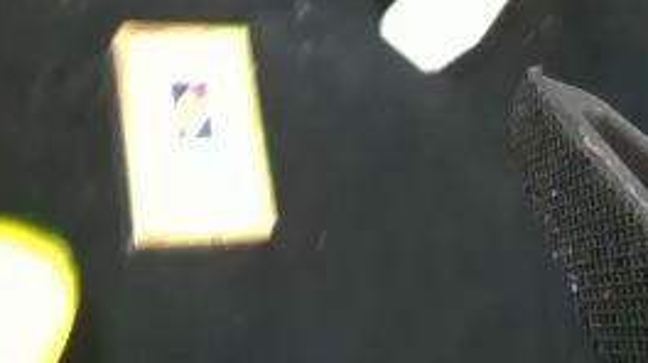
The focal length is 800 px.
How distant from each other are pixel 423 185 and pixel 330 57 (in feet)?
0.262

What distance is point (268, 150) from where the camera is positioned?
1.252 feet

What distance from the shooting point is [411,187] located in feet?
1.355

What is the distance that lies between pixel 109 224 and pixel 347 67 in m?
0.156

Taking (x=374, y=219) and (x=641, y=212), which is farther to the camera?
(x=374, y=219)

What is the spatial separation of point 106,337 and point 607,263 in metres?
0.249

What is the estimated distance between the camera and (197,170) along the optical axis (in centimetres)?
34.3

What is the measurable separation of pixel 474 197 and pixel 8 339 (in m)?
0.256

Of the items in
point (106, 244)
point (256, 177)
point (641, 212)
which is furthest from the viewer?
point (256, 177)

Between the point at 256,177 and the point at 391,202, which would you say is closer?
the point at 256,177

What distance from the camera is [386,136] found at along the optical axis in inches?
16.39

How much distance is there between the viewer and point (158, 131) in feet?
1.114

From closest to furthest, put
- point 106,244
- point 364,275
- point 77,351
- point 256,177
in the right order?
1. point 77,351
2. point 106,244
3. point 256,177
4. point 364,275

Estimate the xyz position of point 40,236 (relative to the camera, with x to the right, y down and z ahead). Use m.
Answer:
(-0.118, 0.024, 0.317)

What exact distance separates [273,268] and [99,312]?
3.25 inches

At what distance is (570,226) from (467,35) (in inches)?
12.21

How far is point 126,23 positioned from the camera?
36.9cm

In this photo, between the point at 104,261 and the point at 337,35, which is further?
the point at 337,35

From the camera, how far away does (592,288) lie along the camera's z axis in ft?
0.363

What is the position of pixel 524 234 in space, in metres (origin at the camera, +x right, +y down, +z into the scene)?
(0.098, 0.026, 0.435)

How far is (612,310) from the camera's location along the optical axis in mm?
107

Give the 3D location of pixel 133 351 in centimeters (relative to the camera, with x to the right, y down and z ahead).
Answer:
(-7.8, 7.0, 32.0)

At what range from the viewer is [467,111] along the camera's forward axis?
44.7 centimetres
